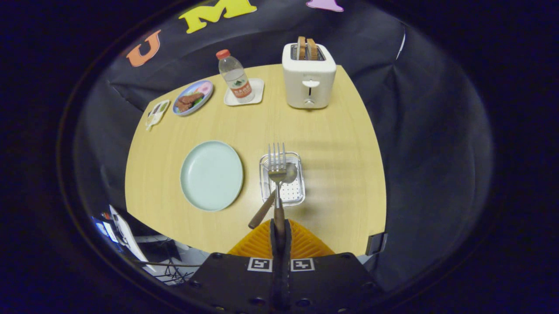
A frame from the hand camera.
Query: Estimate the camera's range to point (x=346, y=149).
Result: About 34 cm
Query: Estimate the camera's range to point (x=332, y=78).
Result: About 25 cm
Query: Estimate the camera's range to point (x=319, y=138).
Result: About 35 cm
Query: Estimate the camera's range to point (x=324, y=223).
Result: About 28 cm
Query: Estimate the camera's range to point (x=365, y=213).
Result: About 28 cm
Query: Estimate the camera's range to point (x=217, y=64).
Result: About 49 cm
